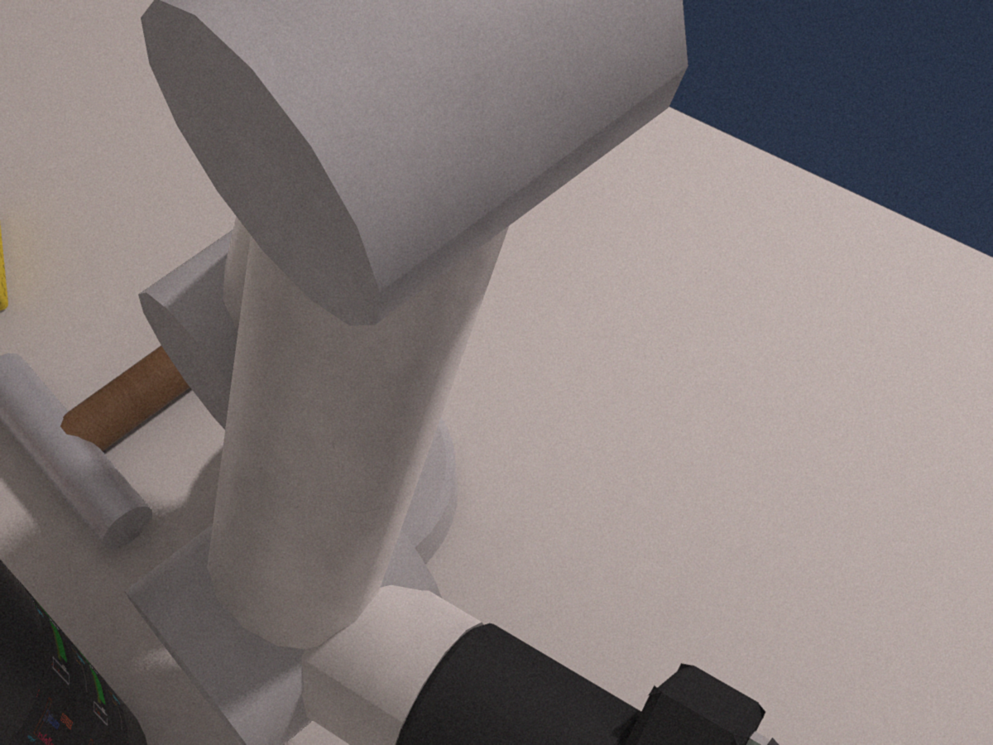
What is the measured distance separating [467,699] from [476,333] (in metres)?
0.275

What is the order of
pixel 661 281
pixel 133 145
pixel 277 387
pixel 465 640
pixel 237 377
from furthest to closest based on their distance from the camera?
pixel 133 145, pixel 661 281, pixel 465 640, pixel 237 377, pixel 277 387

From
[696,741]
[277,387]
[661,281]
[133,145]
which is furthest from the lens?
[133,145]

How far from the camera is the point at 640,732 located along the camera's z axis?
45.9 cm

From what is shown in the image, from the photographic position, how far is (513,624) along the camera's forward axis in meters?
0.642

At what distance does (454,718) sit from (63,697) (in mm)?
139

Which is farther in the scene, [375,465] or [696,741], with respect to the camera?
[696,741]

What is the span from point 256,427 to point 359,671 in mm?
129

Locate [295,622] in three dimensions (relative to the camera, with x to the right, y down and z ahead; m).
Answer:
(-0.067, 0.084, 0.474)

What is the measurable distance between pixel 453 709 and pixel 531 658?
34 millimetres

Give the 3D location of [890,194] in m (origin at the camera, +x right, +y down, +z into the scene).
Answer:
(0.487, -0.220, 1.750)

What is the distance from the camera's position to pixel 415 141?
0.271 meters

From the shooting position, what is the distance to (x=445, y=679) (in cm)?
47.8

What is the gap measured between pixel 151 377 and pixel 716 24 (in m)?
1.376

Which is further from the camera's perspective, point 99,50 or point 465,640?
point 99,50

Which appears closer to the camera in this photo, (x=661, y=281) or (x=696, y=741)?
(x=696, y=741)

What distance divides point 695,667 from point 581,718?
49 mm

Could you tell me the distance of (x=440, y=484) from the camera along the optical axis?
2.094 ft

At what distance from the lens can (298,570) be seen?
442 mm

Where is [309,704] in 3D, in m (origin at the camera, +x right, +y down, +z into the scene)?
(-0.066, 0.117, 0.499)

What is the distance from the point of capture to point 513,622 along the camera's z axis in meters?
0.643

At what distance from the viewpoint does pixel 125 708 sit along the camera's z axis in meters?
0.597

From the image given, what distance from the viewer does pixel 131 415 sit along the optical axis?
676mm
